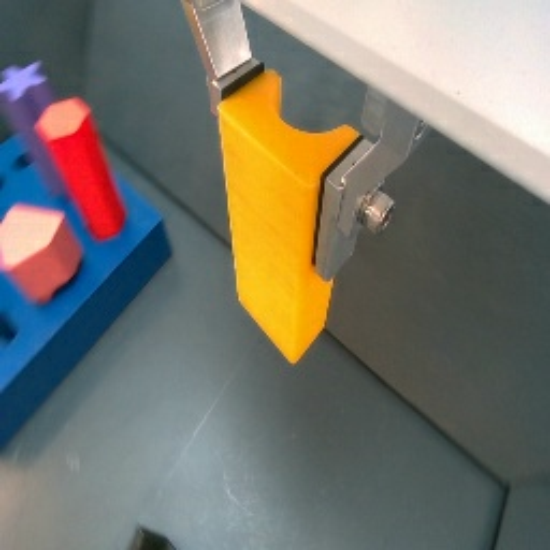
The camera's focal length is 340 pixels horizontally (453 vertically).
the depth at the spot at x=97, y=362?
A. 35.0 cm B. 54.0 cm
A. 35.0 cm
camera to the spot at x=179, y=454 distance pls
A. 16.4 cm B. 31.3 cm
B. 31.3 cm
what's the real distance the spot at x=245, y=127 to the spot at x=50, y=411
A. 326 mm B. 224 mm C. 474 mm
A. 326 mm
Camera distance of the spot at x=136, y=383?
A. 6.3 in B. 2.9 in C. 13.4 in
C. 13.4 in
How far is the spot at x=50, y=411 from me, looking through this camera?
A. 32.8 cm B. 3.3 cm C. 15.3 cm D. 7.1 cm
A. 32.8 cm
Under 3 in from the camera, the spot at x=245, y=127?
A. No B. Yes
A. No
